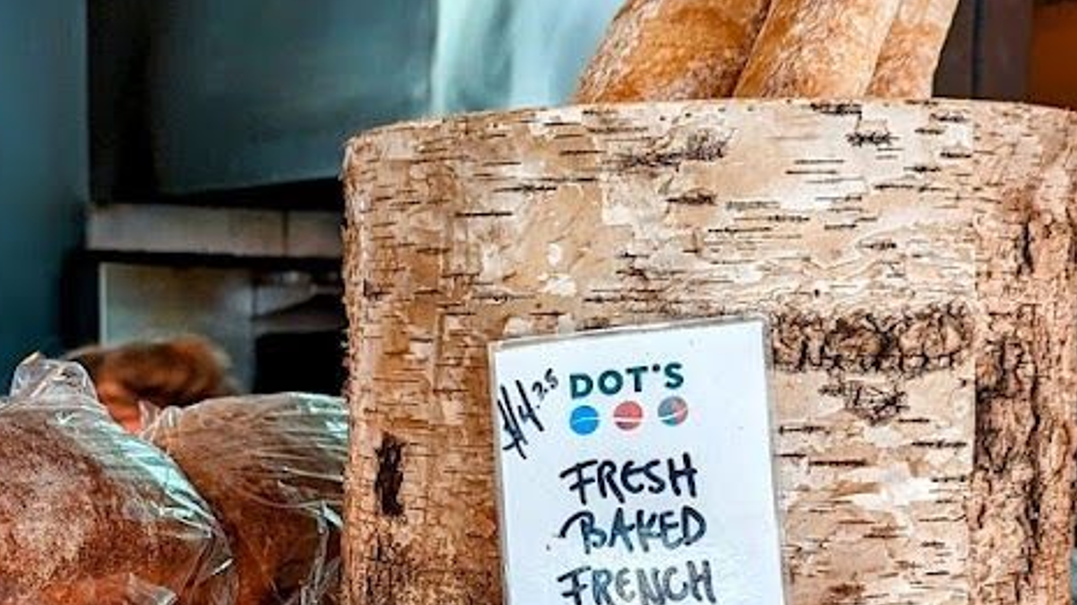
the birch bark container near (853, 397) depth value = 100 centimeters.
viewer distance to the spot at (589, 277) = 101 centimeters.
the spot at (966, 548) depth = 102 centimeters.
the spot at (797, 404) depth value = 100 centimeters.
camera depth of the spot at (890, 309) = 100 centimeters.
